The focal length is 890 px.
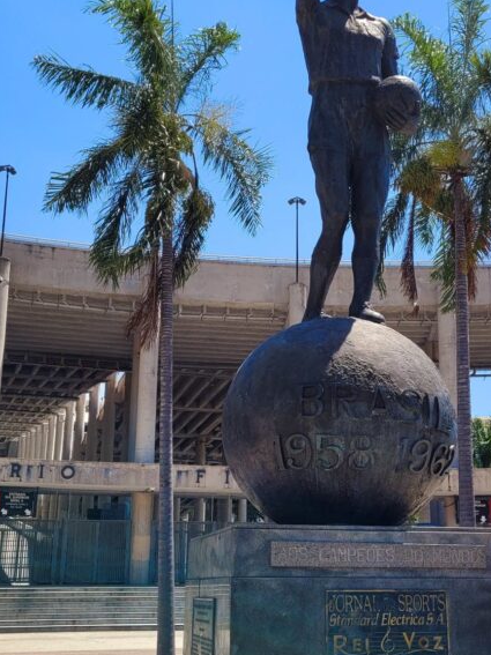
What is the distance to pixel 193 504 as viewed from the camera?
58.1m

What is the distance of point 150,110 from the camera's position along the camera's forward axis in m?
14.4

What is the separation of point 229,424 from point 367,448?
3.37 feet

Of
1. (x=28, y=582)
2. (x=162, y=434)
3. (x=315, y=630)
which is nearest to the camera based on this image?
(x=315, y=630)

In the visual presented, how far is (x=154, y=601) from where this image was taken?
25.4 meters

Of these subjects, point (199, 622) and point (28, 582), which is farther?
point (28, 582)

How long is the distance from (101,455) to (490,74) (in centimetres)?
3547

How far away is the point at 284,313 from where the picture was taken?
105ft

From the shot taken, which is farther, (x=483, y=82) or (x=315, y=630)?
(x=483, y=82)

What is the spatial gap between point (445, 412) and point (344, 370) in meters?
0.80

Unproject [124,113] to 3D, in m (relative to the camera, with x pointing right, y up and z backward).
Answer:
(-1.96, 3.47, -14.69)

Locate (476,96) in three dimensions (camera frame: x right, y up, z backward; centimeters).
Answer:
(425, 425, -1628)

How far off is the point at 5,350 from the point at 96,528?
11229mm

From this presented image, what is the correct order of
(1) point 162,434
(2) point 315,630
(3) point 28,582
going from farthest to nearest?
(3) point 28,582, (1) point 162,434, (2) point 315,630

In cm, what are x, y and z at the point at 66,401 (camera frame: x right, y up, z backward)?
(-982, -408, -4954)

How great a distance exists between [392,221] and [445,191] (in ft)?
3.78

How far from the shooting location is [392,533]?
16.0 ft

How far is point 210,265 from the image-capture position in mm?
31544

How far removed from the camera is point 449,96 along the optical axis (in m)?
16.2

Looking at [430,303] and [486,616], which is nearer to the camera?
[486,616]

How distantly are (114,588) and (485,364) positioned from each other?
62.3ft

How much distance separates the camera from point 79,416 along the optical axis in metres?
49.8

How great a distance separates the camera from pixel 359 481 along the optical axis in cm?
514
